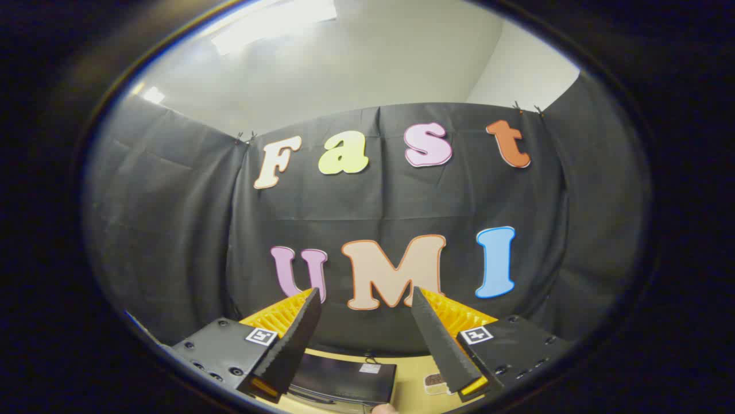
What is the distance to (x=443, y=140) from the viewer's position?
68.2 cm

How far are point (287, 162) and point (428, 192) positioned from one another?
2.241 ft

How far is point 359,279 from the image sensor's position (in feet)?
2.143

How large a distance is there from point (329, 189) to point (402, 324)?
2.220ft

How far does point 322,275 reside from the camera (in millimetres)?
692

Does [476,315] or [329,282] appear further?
[329,282]

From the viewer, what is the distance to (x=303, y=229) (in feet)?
2.438

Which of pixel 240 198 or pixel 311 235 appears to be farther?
pixel 240 198

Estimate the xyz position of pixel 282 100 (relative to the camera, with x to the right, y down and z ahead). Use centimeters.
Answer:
(-73.4, -106.9, 114.4)

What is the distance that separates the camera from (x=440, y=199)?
0.644 meters

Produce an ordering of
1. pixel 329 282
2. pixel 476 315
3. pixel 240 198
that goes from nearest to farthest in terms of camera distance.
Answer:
pixel 476 315
pixel 329 282
pixel 240 198

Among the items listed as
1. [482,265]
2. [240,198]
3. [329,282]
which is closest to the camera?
[482,265]

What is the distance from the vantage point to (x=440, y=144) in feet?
2.238

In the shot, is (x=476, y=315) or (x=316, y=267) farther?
(x=316, y=267)

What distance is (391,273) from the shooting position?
24.83 inches

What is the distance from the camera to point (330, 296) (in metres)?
0.673

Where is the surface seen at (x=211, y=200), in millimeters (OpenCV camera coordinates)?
(-874, -89, 745)

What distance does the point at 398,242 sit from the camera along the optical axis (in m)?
0.649

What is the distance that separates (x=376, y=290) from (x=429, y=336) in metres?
0.590

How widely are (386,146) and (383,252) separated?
48.2 cm

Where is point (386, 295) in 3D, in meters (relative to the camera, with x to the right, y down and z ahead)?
(0.050, 0.334, 0.624)

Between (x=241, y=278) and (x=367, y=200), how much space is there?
31.87 inches

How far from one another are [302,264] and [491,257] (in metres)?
0.734
